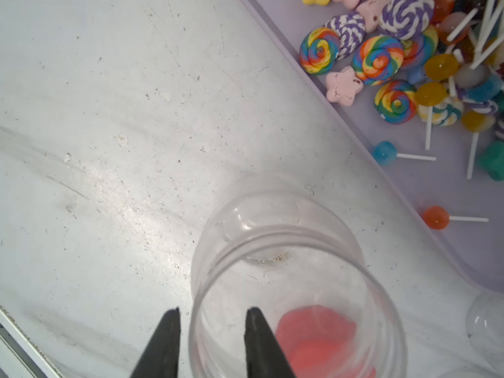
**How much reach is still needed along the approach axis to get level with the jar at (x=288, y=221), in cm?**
I'd say 10.1 centimeters.

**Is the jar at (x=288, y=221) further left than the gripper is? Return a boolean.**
false

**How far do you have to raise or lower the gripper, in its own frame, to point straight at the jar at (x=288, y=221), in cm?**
Move the gripper 3.3 centimeters down.

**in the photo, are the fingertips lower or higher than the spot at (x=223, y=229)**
In the photo, the fingertips appear lower than the spot at (x=223, y=229).

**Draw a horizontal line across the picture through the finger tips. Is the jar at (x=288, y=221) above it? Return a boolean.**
True.

